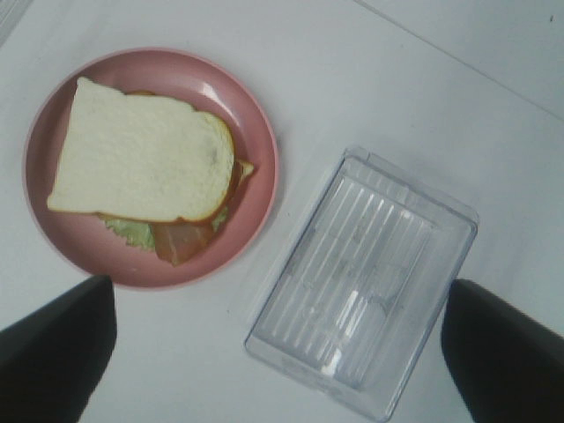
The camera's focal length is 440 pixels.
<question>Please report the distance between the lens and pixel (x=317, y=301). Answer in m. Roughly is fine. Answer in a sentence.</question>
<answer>It's about 0.40 meters away.</answer>
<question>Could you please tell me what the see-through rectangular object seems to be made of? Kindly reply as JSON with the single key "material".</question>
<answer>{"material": "plastic"}</answer>
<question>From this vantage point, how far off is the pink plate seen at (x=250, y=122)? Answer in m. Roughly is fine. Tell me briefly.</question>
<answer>About 0.39 meters.</answer>
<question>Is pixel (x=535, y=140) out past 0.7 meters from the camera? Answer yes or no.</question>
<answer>No.</answer>
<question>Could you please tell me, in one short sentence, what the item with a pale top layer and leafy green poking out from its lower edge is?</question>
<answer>It is a sandwich.</answer>
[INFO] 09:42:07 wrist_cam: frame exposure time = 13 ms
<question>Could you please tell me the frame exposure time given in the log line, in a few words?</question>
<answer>13 ms</answer>
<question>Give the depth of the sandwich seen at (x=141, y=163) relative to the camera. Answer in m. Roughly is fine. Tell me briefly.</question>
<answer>Maybe 0.34 meters.</answer>
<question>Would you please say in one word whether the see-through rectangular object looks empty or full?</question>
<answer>Empty</answer>
